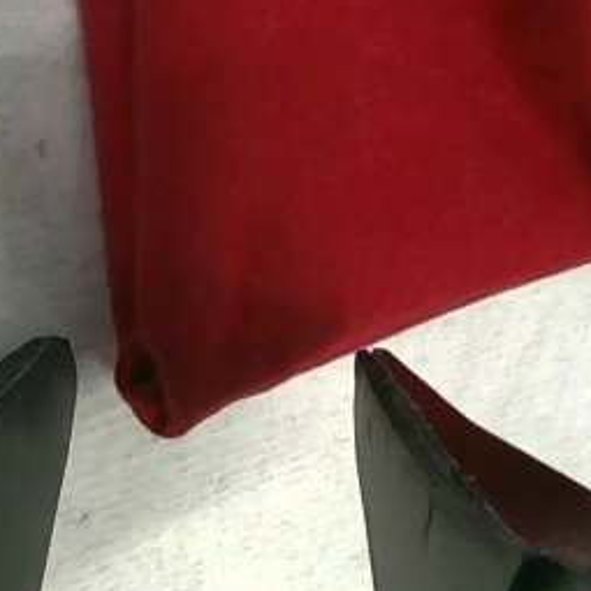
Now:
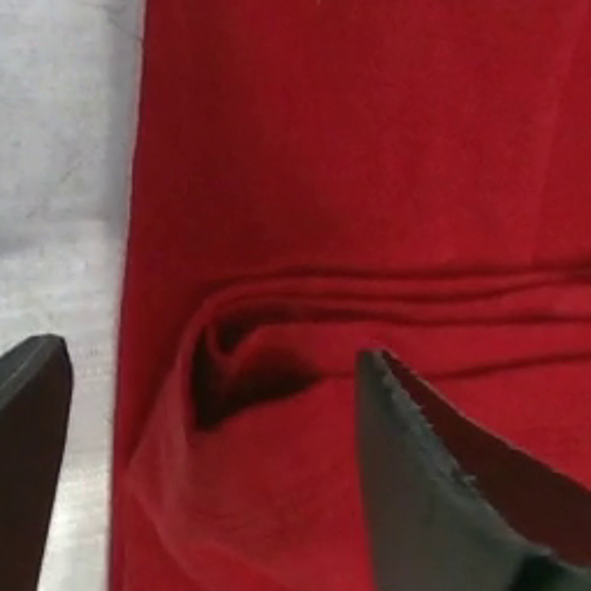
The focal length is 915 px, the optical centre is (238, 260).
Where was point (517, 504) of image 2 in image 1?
on the gripper
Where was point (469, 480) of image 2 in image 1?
on the gripper
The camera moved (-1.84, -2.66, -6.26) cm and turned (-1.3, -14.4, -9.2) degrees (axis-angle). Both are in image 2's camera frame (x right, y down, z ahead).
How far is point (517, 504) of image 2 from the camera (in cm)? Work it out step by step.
Same point in image 1: it moves with the camera, so can't triangulate
Depth by eye ≈ 8.3 cm
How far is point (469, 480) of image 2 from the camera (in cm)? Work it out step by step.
Same point in image 1: it moves with the camera, so can't triangulate
Depth by eye ≈ 8.9 cm
